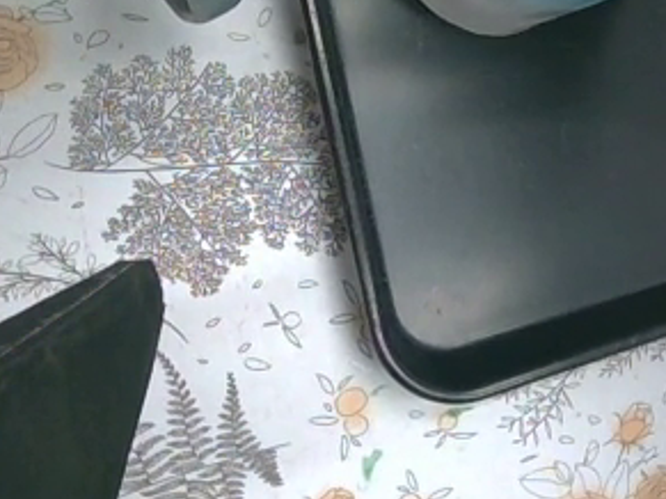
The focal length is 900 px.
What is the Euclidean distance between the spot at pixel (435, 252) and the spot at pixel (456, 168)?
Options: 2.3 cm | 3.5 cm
3.5 cm
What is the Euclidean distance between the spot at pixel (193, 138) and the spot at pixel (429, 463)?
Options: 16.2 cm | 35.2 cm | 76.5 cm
16.2 cm
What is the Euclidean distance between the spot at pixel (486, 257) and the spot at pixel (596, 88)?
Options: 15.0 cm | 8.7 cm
8.7 cm
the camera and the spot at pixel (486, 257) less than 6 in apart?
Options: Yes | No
No
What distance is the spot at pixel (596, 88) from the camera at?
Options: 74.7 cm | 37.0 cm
37.0 cm
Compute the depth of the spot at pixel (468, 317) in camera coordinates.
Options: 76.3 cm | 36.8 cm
36.8 cm
